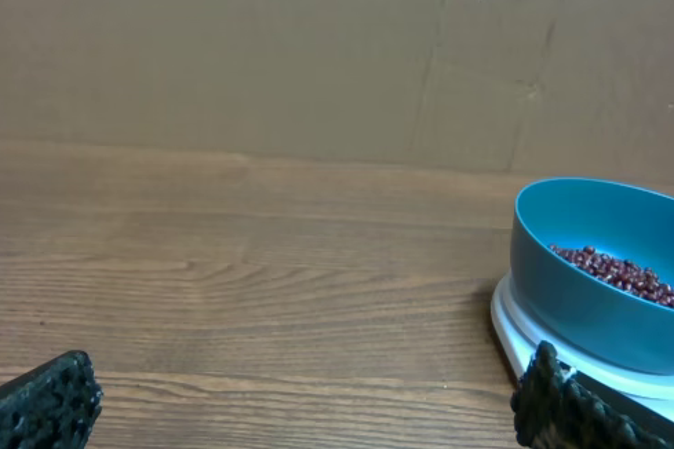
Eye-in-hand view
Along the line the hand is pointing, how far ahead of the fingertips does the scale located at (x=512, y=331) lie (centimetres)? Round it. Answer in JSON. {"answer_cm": 18}
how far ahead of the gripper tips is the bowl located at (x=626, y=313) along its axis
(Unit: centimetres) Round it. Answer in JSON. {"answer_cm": 13}
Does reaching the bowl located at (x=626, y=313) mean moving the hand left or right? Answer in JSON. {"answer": "right"}
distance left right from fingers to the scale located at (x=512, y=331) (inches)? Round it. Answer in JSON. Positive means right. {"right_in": 6}
